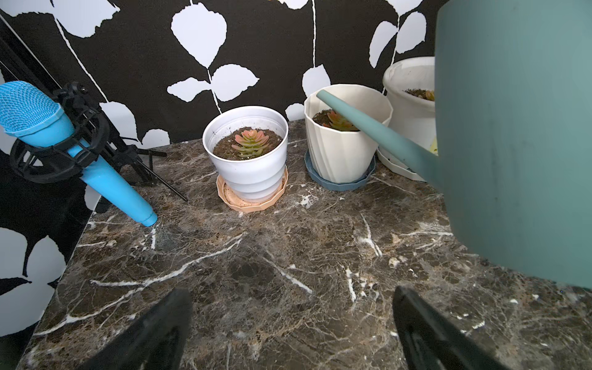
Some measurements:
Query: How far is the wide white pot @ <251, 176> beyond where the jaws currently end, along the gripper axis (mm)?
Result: 208 mm ahead.
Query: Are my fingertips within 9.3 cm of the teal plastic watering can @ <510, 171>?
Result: No
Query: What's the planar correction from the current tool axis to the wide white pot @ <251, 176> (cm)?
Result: Aligning the claw with the wide white pot @ <251, 176> in gripper coordinates takes 5.6 cm left and 4.4 cm down.
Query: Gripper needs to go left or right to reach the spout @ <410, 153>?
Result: I'm going with right.
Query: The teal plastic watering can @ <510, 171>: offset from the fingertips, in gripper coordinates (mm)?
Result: It's 125 mm right, 38 mm up and 45 mm forward in the gripper's frame.
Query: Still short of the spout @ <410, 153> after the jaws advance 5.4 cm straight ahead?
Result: Yes
